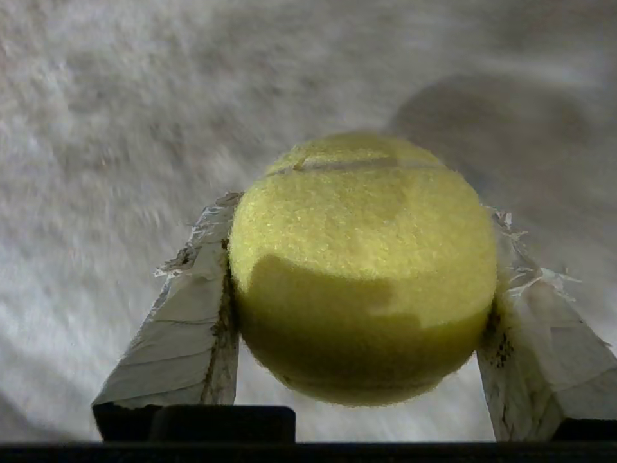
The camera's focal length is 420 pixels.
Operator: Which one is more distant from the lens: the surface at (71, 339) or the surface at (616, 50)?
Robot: The surface at (71, 339).
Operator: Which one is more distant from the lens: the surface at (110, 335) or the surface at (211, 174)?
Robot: The surface at (110, 335).
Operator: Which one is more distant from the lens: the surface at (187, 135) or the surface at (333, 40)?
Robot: The surface at (187, 135).
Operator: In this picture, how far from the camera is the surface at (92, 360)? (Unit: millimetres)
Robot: 295 mm.
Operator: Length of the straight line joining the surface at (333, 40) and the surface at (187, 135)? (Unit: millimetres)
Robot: 78 mm.
